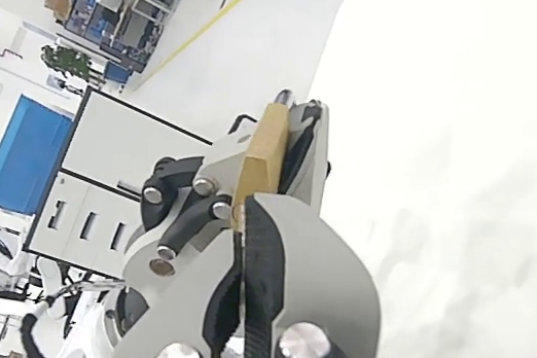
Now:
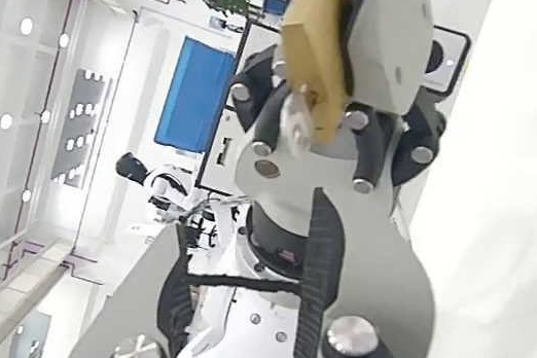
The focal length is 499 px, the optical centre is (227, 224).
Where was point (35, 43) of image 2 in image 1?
out of view
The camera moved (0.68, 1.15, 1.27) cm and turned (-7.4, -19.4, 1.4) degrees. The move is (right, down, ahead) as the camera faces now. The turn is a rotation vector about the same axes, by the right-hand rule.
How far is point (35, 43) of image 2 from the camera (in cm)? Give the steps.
In image 1: out of view, so can't triangulate
Depth by eye ≈ 593.7 cm
